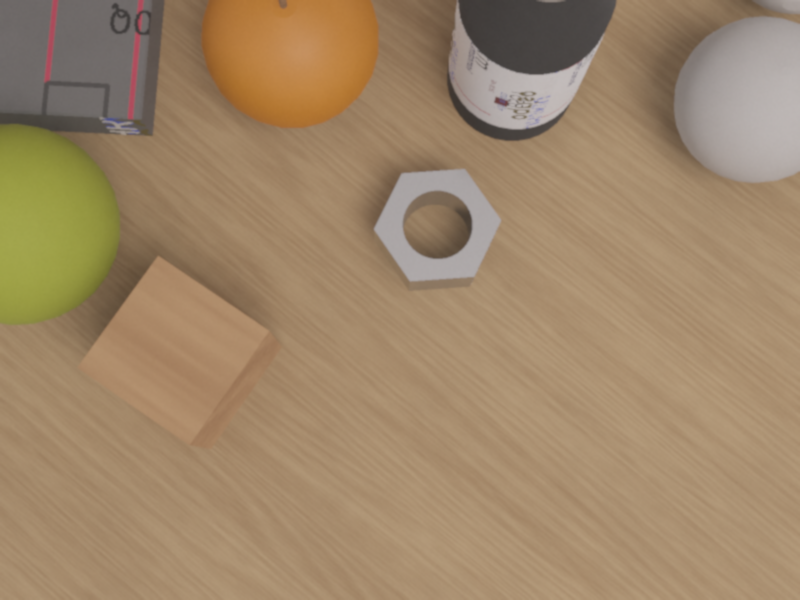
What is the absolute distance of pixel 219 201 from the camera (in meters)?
0.411

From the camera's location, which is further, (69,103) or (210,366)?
(69,103)

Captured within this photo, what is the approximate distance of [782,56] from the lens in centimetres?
36.3

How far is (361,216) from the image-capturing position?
0.411m

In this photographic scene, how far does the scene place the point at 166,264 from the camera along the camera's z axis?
0.363 m

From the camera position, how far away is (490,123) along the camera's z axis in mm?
401

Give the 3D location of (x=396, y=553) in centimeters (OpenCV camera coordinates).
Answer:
(-0.1, 8.9, 39.2)

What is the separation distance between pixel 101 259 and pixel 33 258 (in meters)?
0.025

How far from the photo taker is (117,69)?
0.397m

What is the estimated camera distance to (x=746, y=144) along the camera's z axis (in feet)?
1.214

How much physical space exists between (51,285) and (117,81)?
84 millimetres

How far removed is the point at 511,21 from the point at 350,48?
0.066m

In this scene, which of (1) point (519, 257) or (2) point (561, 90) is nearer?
(2) point (561, 90)

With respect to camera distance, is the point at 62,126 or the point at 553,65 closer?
the point at 553,65

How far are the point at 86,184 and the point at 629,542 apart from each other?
0.725 ft

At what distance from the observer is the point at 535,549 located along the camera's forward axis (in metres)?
0.393

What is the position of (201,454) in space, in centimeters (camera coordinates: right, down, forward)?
(-7.0, 5.5, 39.7)
